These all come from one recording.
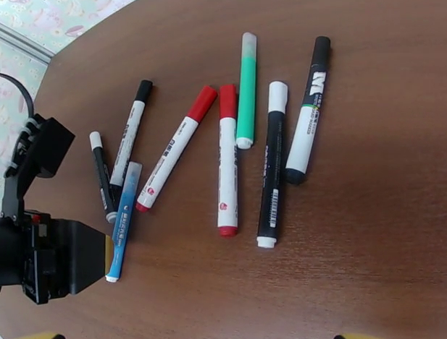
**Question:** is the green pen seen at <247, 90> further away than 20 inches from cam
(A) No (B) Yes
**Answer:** A

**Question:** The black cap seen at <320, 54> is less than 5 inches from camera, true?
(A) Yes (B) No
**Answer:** B

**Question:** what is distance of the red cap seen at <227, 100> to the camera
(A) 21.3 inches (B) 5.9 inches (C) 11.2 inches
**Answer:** C

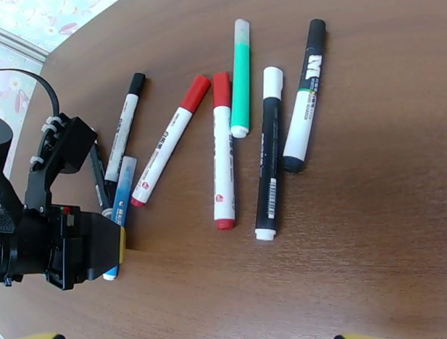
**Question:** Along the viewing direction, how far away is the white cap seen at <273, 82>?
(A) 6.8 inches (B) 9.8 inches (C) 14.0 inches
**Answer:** B

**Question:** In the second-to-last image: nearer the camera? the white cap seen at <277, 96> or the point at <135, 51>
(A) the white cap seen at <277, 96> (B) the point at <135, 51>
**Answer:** A

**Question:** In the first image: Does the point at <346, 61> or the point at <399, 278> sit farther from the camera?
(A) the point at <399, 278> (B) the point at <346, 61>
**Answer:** B

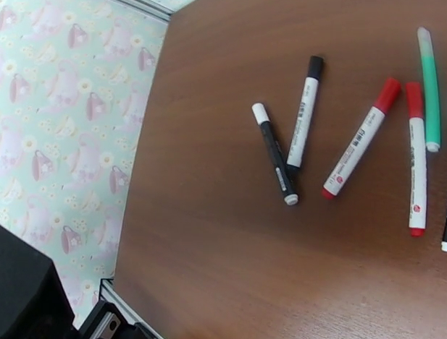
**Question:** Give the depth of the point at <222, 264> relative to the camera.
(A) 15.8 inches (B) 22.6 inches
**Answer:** A

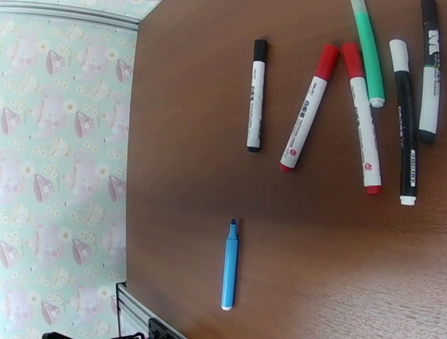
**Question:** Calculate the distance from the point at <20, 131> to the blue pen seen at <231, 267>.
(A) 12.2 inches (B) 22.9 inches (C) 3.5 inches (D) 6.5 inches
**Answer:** B

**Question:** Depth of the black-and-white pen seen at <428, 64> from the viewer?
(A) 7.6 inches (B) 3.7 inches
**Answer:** A

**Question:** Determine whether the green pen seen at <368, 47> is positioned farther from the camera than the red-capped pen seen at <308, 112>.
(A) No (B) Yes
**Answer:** A

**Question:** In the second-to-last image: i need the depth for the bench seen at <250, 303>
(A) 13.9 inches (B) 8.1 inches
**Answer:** A

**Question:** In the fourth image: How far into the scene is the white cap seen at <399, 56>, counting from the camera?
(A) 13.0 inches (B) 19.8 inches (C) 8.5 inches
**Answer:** C

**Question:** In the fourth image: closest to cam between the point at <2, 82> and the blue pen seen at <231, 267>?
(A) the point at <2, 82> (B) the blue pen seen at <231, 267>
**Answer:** B

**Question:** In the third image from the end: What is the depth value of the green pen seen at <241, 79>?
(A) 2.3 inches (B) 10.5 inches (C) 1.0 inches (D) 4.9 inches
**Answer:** B

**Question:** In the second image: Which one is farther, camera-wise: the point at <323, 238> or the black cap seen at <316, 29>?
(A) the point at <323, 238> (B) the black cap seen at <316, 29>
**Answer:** B

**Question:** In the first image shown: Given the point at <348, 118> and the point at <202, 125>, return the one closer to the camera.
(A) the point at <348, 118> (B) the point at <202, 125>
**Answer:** A

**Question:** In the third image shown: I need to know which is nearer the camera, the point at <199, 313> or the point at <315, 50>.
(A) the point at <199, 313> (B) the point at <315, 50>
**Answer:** B

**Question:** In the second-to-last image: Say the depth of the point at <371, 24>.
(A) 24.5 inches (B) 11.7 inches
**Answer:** B

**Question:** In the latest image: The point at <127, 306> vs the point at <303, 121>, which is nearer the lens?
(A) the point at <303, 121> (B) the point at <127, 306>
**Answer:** A

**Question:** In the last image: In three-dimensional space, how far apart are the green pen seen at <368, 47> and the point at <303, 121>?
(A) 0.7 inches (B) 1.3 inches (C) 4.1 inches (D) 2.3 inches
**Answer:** C

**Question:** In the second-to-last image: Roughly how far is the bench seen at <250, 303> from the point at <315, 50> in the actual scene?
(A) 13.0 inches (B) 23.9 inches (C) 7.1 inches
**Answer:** A

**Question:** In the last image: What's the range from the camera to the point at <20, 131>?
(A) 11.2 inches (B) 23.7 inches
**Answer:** B

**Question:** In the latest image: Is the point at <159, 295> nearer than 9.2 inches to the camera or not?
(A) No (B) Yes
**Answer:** A

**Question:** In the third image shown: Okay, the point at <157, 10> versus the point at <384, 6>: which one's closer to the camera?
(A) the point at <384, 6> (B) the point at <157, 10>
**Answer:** A

